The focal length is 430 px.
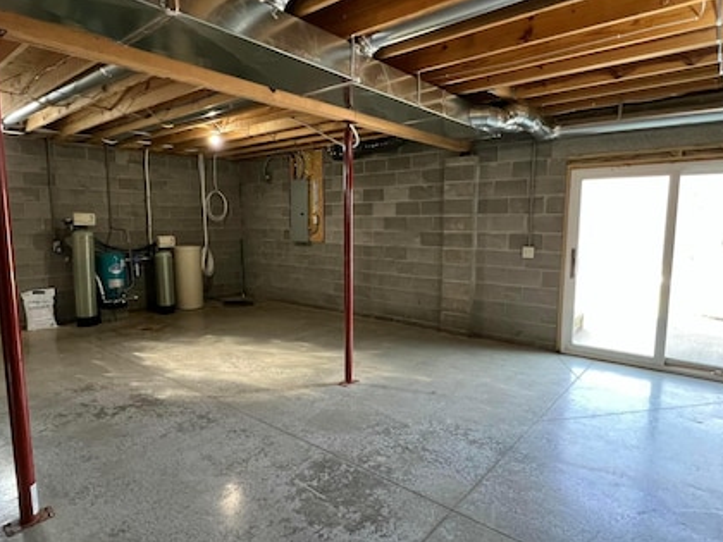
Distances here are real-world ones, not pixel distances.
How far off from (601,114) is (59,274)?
20.2 ft

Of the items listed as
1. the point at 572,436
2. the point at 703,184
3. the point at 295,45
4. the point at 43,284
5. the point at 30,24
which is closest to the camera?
the point at 30,24

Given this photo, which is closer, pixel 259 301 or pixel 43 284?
pixel 43 284

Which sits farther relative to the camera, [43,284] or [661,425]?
[43,284]

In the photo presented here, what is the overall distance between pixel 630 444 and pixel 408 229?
10.5ft

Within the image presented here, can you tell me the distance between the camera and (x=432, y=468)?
2.22 meters

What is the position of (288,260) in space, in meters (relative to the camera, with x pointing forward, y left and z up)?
(6.55, 1.11, 0.16)

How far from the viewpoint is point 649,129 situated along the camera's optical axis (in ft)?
11.7

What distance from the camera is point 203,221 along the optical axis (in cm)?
661

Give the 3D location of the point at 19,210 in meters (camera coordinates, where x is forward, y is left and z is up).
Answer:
(4.91, 3.94, 0.70)

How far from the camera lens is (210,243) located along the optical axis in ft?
22.3

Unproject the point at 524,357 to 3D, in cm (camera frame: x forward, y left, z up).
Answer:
(406, -150, -79)

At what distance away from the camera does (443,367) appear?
12.3ft

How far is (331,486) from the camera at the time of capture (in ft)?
6.73

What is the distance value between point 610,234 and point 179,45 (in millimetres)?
4868

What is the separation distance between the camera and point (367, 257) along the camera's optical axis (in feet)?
18.3

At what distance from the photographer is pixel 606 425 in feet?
8.91

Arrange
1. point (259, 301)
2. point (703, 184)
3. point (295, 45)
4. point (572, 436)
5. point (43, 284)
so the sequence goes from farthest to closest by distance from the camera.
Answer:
point (259, 301) → point (43, 284) → point (703, 184) → point (572, 436) → point (295, 45)

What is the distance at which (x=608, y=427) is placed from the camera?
8.83 feet

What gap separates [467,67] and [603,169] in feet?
5.94

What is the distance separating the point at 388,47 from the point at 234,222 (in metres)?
5.05

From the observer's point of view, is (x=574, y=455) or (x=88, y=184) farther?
(x=88, y=184)

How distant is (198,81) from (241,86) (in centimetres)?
26
